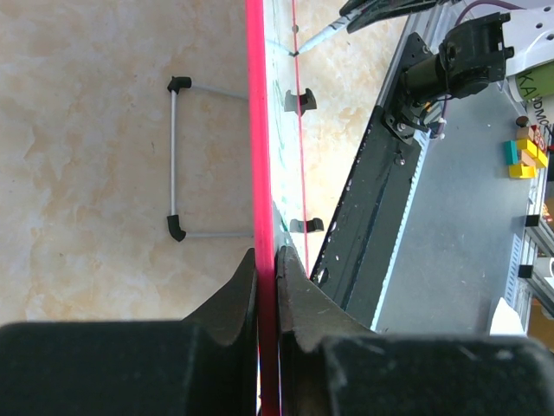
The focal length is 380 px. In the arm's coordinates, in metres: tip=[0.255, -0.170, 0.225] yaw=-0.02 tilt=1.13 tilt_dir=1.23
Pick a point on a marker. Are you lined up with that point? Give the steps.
Marker: at (338, 25)
Spot straight below the gripper: (134, 263)
Gap right in the image ≈ 0.142 m
Gap up in the image ≈ 0.217 m
Image right, in the arm's axes = (cos(yaw), sin(yaw)) = (cos(-0.02), sin(-0.02)) = (1.000, -0.020)
Image up, in the arm's axes = (-sin(yaw), cos(yaw)) = (0.020, 1.000)
Move = gap right · image right + gap up · image up = 0.142 · (1.000, -0.020) + 0.217 · (0.020, 1.000) = (0.146, 0.214) m
Goal = tip + move = (0.255, -0.170) + (0.146, 0.214) = (0.401, 0.044) m
Length of the move = √(0.146² + 0.214²) = 0.259 m
Lined up (within 0.02 m)? 0.259 ≥ 0.02, so no
